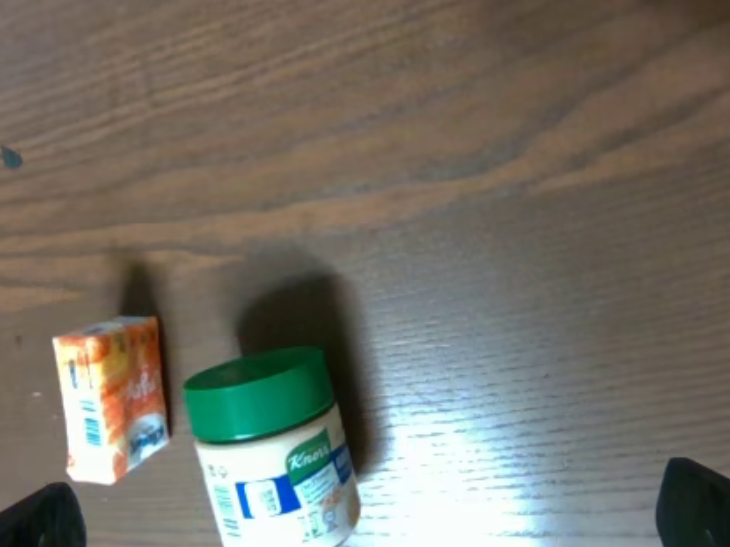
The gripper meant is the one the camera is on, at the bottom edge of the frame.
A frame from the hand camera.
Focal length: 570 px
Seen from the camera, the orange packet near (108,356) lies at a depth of 10.8 inches.
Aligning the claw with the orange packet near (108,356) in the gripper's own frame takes 4.7 inches left and 2.4 inches down.
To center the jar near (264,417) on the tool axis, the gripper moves 1.5 inches left and 2.5 inches down.
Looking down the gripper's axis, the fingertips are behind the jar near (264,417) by 4.7 inches.
